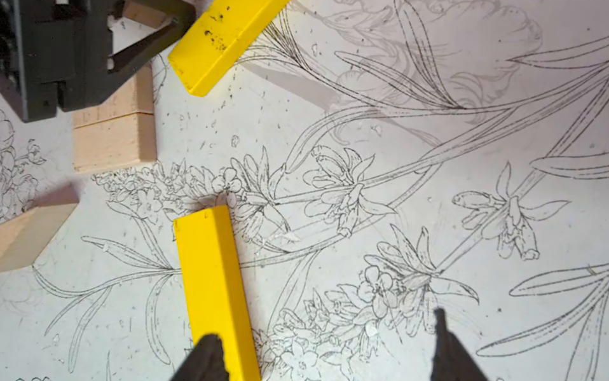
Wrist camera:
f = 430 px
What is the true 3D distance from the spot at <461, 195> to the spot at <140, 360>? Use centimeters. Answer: It's about 22.0 centimeters.
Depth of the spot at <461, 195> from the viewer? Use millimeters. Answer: Roughly 201 millimeters from the viewpoint.
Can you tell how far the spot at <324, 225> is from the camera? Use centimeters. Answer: The depth is 23.3 centimeters.
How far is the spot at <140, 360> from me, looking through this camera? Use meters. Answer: Around 0.294 meters.
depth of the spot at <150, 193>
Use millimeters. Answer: Depth: 287 millimeters.
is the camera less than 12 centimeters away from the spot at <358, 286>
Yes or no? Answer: no
